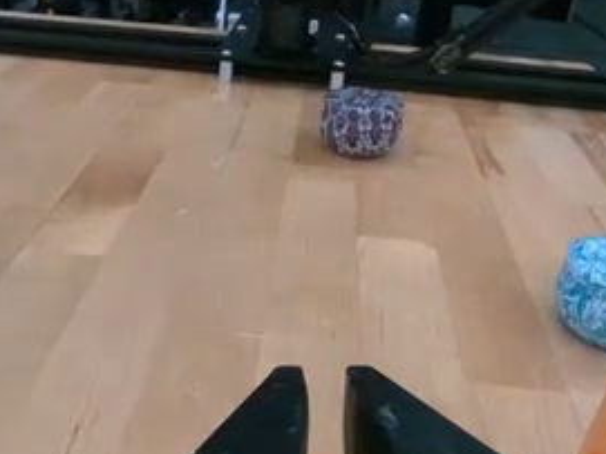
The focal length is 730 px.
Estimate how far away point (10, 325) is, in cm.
35.4
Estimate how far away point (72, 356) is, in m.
0.336
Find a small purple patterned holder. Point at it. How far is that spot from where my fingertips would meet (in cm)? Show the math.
Where the fingertips would meet: pixel (319, 398), depth ~ 11.0 cm
Small purple patterned holder: pixel (363, 117), depth ~ 52.8 cm
Ahead = object depth - fingertip depth = 52.8 - 11.0 = 41.8 cm
Right of the fingertips ~ 7.1 cm
Down from the fingertips ~ -13.1 cm
Straight-line distance = sqrt(ahead**2 + right**2 + down**2) = sqrt(41.8**2 + 7.1**2 + (-13.1)**2) = 44.4 cm
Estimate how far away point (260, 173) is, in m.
0.527
